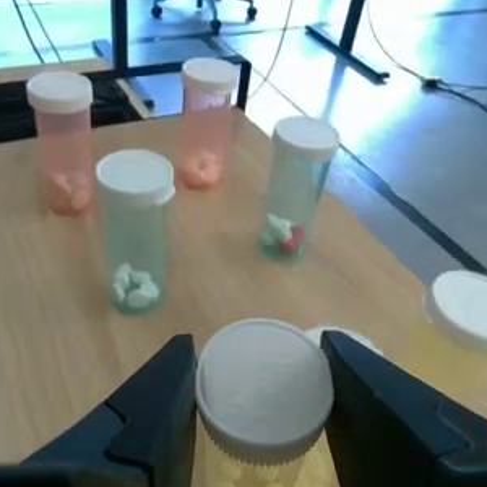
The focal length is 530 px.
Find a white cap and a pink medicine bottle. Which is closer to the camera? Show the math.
White cap: at (473, 307), depth ≈ 14.6 cm
Pink medicine bottle: at (59, 88), depth ≈ 21.9 cm
Depths: 14.6 < 21.9
Closer: white cap
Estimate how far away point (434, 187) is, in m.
2.149
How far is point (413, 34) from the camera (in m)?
3.391
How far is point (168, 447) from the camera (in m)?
0.069
